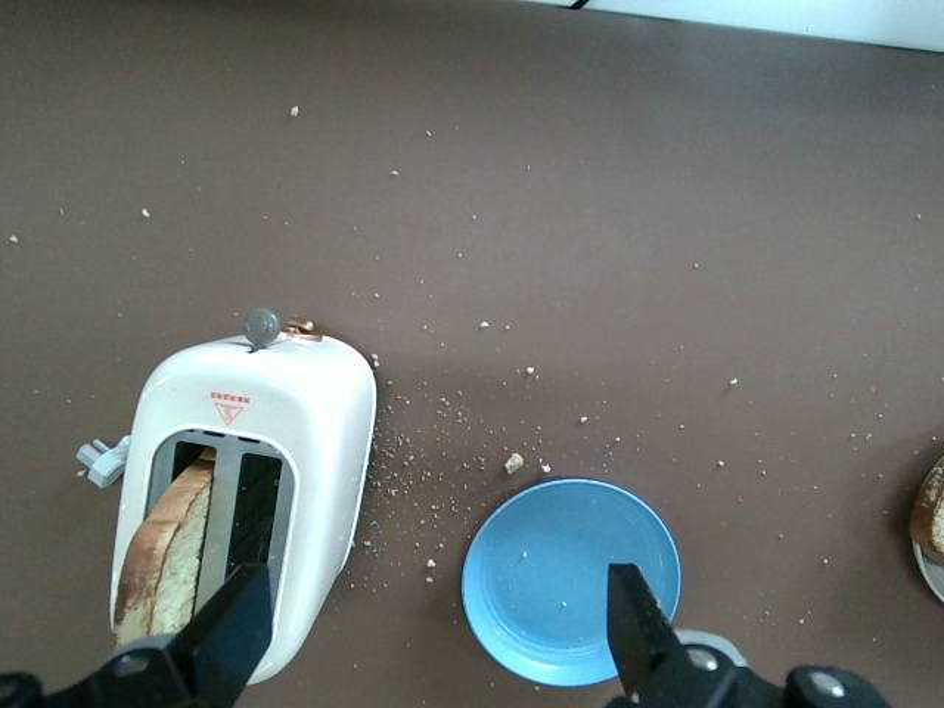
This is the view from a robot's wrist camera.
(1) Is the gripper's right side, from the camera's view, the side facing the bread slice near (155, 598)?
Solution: no
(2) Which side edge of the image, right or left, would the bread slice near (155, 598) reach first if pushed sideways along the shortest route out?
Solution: left
